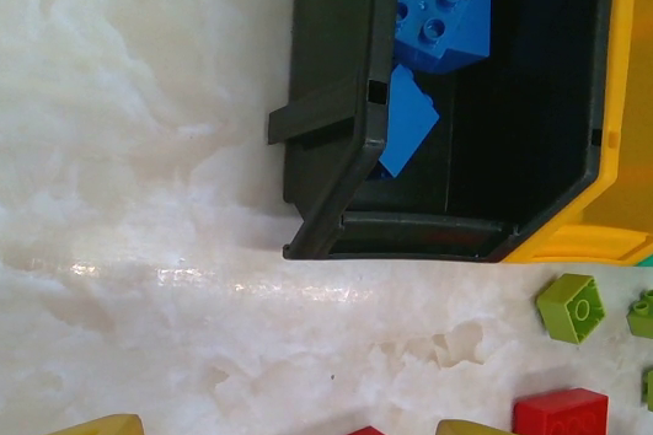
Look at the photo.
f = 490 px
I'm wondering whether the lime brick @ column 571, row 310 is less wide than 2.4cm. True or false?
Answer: False
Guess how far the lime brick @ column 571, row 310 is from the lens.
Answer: 0.295m.
